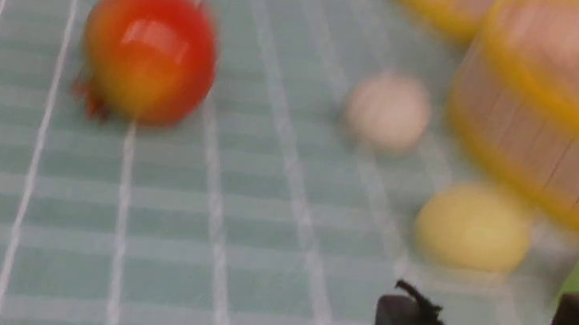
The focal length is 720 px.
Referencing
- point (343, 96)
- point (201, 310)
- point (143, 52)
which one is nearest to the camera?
point (201, 310)

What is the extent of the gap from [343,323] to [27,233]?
0.152m

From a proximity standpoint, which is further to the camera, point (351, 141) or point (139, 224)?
point (351, 141)

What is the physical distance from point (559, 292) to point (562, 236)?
0.168 feet

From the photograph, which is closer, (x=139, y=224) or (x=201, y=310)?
(x=201, y=310)

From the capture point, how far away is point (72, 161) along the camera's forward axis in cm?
37.2

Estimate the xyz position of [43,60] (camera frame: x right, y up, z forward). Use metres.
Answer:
(-0.155, 0.065, 0.442)

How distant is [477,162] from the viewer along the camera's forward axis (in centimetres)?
47.3

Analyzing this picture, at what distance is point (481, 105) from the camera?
473 millimetres

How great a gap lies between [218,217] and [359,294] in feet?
0.262

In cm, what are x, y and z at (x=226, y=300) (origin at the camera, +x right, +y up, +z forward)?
(-2.9, -6.3, 32.4)

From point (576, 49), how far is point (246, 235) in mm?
345

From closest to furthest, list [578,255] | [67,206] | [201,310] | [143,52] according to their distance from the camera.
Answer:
[201,310], [67,206], [143,52], [578,255]

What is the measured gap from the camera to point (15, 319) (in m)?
0.285

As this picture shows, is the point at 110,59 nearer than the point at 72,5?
Yes

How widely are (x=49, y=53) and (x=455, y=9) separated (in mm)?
340

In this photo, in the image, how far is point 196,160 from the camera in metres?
0.401

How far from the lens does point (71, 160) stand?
0.373 meters

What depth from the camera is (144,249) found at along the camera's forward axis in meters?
0.335

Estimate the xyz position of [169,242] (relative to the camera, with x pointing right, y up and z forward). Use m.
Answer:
(-0.058, -0.039, 0.343)

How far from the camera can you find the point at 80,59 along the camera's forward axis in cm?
45.4

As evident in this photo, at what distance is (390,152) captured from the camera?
458 millimetres

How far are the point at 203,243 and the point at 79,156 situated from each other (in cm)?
8.7
